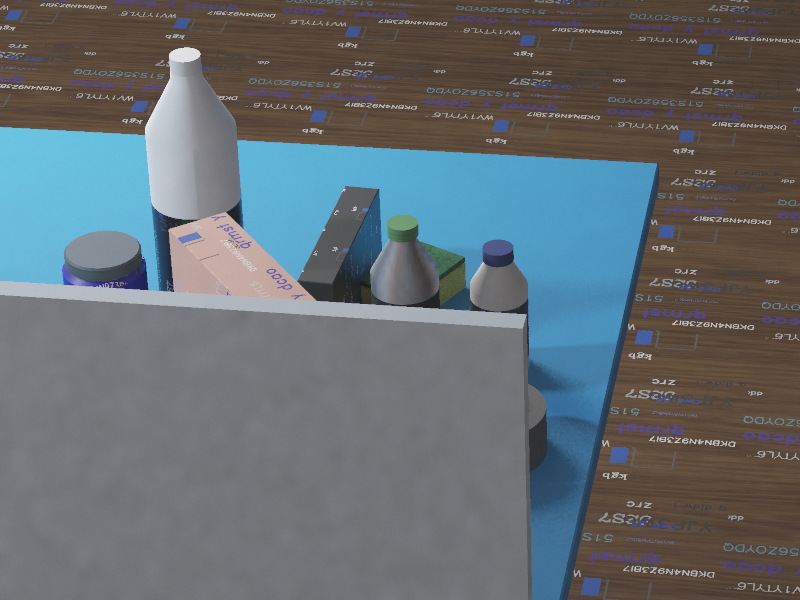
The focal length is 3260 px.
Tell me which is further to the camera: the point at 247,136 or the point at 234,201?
the point at 247,136

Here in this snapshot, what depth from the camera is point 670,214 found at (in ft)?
15.545

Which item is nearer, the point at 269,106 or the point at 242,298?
the point at 242,298

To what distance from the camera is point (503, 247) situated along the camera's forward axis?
312.0cm

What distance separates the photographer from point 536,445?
302.9 centimetres

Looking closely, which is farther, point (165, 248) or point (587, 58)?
point (587, 58)

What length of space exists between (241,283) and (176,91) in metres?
0.374

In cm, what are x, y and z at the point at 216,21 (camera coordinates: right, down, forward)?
(-29.9, -45.4, 531.6)

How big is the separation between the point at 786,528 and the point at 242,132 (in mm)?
1291

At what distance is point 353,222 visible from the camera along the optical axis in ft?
10.706

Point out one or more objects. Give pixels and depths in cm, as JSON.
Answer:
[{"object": "box", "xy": [345, 248], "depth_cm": 322.1}]

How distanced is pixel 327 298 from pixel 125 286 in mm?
202

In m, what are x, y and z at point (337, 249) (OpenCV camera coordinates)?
(-0.062, -0.050, 3.220)

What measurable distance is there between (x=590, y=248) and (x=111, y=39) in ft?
6.716

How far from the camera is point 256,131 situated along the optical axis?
499.6 centimetres

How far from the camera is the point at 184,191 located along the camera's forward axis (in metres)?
3.131

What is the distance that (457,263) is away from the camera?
129.49 inches

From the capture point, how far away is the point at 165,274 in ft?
10.492
